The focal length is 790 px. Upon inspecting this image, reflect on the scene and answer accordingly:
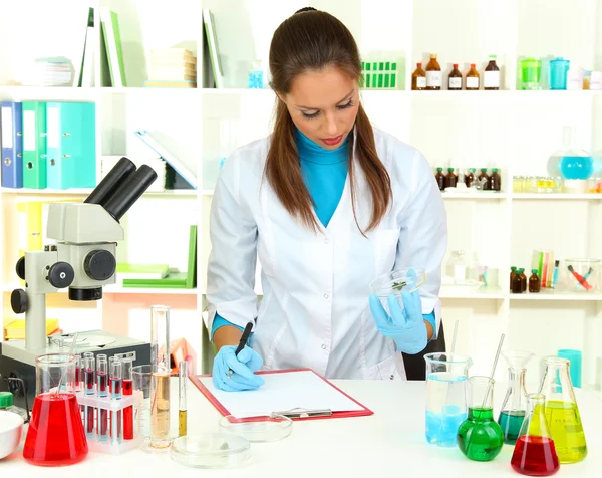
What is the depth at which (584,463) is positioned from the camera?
1.24 metres

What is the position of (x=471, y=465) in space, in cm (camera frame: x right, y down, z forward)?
(26, 35, 122)

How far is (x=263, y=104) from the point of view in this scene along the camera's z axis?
143 inches

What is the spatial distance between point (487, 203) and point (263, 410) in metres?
2.41

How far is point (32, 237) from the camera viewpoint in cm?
346

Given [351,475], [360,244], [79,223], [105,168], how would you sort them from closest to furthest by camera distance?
[351,475], [79,223], [360,244], [105,168]

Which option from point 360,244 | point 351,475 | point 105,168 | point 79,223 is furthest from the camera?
point 105,168

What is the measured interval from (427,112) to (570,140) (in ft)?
2.13

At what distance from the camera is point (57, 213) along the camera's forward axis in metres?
1.41

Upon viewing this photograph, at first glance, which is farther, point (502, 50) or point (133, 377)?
point (502, 50)

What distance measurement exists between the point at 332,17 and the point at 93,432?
1.01 m

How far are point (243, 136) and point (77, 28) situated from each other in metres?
0.90

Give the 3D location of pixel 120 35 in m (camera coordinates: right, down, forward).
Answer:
(-0.82, -0.93, 3.61)

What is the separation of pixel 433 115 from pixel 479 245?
629 mm

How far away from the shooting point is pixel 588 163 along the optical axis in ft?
11.2

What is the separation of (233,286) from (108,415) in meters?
0.69

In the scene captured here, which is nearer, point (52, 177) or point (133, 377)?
point (133, 377)

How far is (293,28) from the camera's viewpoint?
68.0 inches

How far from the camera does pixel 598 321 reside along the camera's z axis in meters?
3.65

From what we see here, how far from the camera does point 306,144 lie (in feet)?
6.29

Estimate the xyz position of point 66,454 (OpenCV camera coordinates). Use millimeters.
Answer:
(-354, 326, 1198)

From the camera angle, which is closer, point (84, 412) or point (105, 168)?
point (84, 412)

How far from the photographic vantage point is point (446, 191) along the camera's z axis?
11.2ft
